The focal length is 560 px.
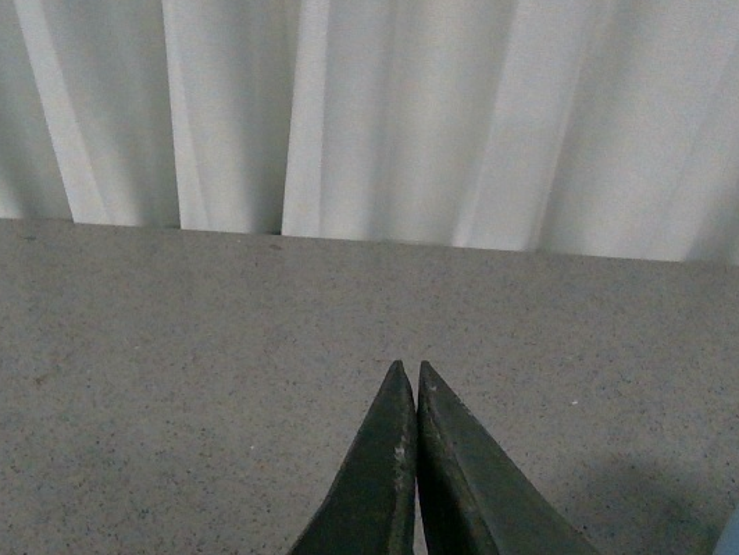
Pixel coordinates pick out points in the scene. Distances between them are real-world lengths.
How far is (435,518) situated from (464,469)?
0.044 ft

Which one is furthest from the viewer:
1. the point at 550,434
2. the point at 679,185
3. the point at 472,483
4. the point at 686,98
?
the point at 679,185

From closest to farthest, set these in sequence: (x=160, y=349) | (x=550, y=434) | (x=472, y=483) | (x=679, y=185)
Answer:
1. (x=472, y=483)
2. (x=550, y=434)
3. (x=160, y=349)
4. (x=679, y=185)

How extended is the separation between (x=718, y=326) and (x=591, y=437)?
0.729ft

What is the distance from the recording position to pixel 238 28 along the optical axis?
0.527 meters

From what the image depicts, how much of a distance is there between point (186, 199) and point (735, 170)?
59.3 centimetres

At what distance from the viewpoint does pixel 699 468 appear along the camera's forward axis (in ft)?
1.316

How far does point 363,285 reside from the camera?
0.572 metres

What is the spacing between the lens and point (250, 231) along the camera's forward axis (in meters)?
0.655

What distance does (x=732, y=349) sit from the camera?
51.5 cm

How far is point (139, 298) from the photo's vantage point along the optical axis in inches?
21.15

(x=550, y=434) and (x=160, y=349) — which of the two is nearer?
(x=550, y=434)

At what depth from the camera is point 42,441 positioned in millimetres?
388

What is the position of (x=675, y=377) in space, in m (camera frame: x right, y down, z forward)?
(0.260, 0.085, 0.479)

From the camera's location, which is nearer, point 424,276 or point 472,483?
point 472,483

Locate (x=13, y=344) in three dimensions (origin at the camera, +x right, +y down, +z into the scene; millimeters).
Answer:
(-313, 58, 473)

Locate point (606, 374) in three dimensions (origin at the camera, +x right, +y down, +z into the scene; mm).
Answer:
(201, 82, 478)

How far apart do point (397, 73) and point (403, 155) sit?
0.088 m

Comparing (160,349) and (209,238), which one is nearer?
(160,349)

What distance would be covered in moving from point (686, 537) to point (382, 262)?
0.365 m

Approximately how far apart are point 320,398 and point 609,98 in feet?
1.309

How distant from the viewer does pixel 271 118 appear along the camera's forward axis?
23.47 inches

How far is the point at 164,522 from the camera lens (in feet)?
1.124
